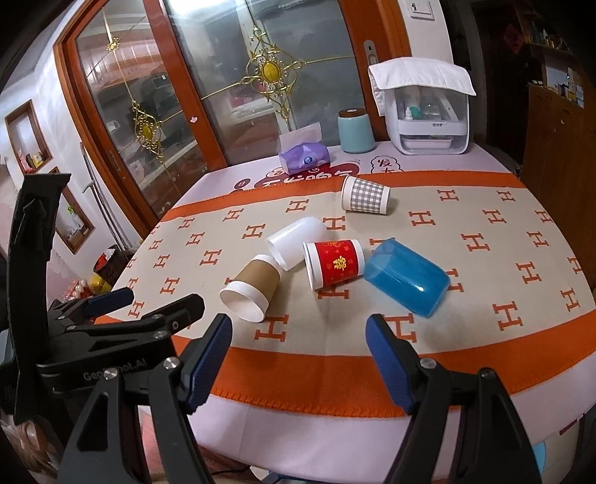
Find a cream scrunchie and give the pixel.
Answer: I can't tell, because I don't see any cream scrunchie.
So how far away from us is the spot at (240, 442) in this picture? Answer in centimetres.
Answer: 19.9 cm
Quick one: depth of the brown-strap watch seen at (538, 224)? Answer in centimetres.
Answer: The camera can't see the brown-strap watch from here.
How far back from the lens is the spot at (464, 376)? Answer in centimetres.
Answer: 6.7 cm
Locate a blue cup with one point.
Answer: (406, 277)
